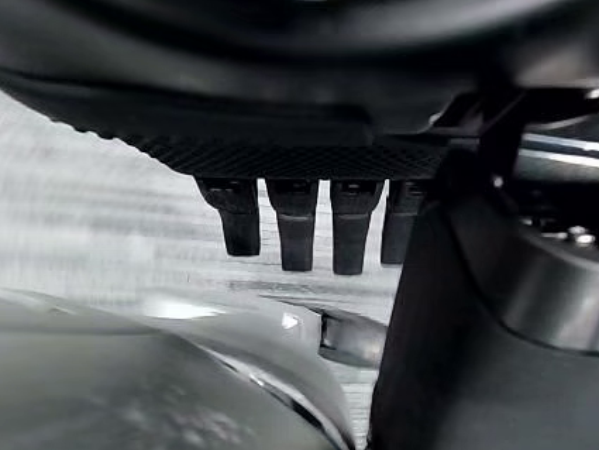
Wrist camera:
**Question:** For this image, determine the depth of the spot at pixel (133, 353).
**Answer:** Roughly 111 millimeters.

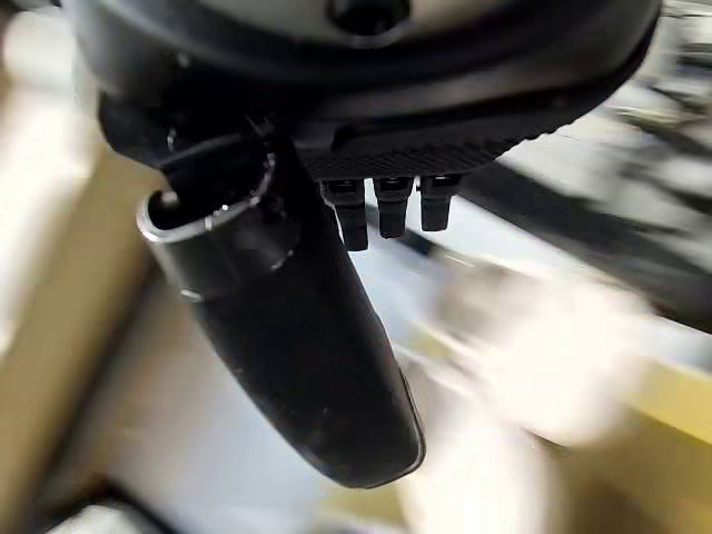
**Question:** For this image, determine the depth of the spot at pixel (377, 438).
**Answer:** Roughly 85 millimeters.

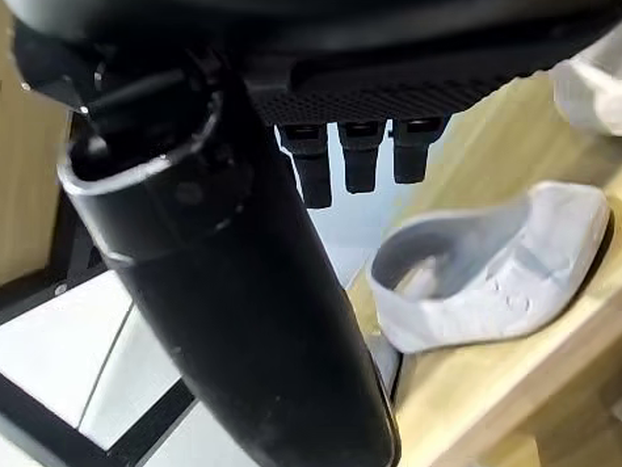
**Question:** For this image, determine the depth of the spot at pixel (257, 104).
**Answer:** Roughly 65 millimeters.

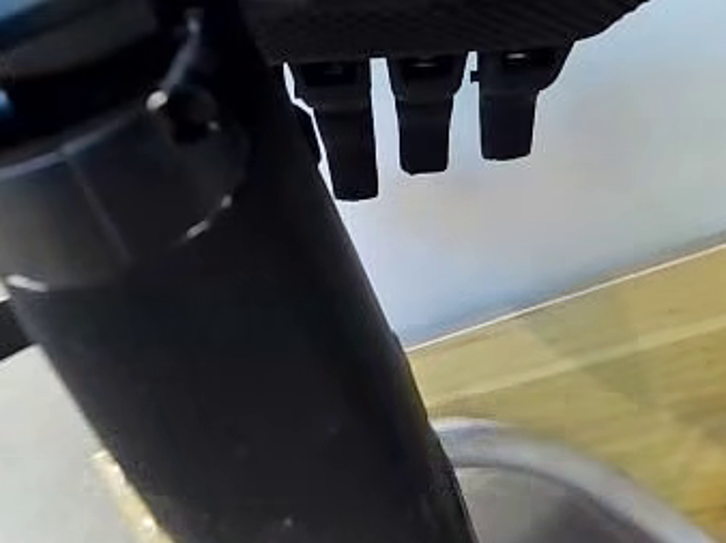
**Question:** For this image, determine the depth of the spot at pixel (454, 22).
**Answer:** Roughly 71 millimeters.

